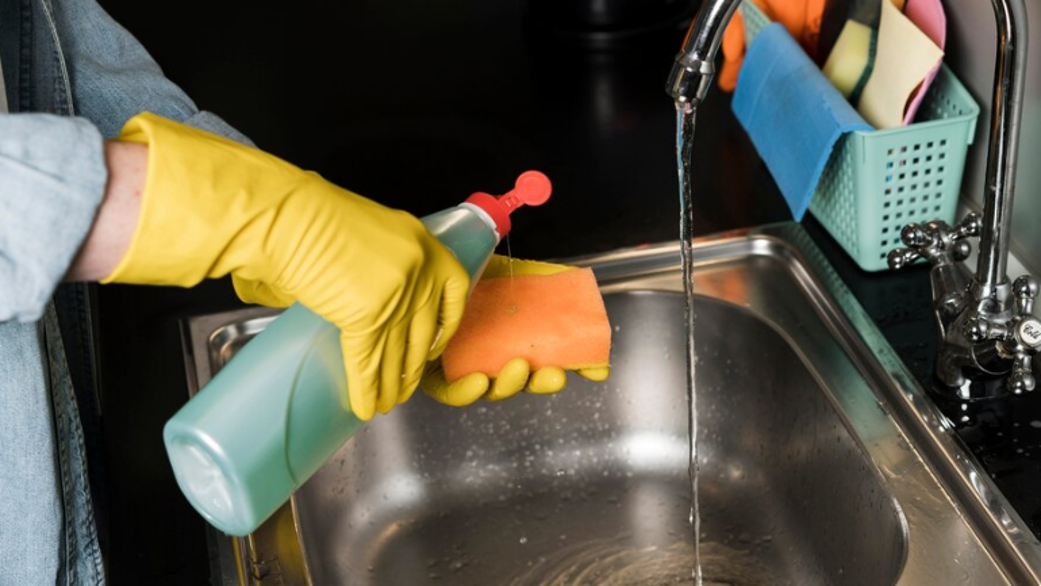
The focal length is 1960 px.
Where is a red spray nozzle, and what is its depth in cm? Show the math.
Pixel: (514, 199)
Edge pixels: (486, 213), (552, 182)
Apparent size = √((552 − 486)² + (213 − 182)²) = 73 px
Real size ≈ 4.2 cm
Distance from the camera = focal length × real size ÷ apparent size = 1960 × 4.2 ÷ 73 = 112.8 cm
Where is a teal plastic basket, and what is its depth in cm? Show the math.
Pixel: (898, 173)
Edge pixels: (836, 238), (971, 98)
Apparent size = √((971 − 836)² + (238 − 98)²) = 194 px
Real size ≈ 13.5 cm
Distance from the camera = focal length × real size ÷ apparent size = 1960 × 13.5 ÷ 194 = 136.4 cm
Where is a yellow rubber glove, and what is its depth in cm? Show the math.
Pixel: (298, 252)
Edge pixels: (119, 138), (449, 339)
Apparent size = √((449 − 119)² + (339 − 138)²) = 386 px
Real size ≈ 19.8 cm
Distance from the camera = focal length × real size ÷ apparent size = 1960 × 19.8 ÷ 386 = 100.5 cm
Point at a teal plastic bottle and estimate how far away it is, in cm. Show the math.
Pixel: (300, 390)
Edge pixels: (187, 496), (533, 171)
Apparent size = √((533 − 187)² + (496 − 171)²) = 475 px
Real size ≈ 25.0 cm
Distance from the camera = focal length × real size ÷ apparent size = 1960 × 25.0 ÷ 475 = 103.2 cm
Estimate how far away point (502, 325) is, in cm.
117.3
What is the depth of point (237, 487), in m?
1.021
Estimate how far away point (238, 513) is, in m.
1.031
